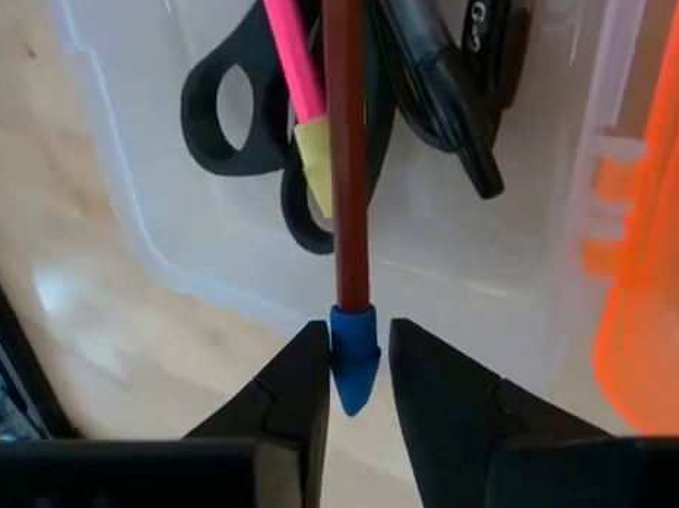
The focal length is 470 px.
If the black marker at (454, 86) were in the middle of the frame, which direction, left or right, would the camera turn to put the dark brown pencil at (345, 146) there instead? Answer in JSON.
Answer:
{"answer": "left"}
Sweeping a vertical line from the image's left edge toward its right, would it reach the dark brown pencil at (345, 146) before the black marker at (454, 86)? Answer in JSON.
Answer:
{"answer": "yes"}
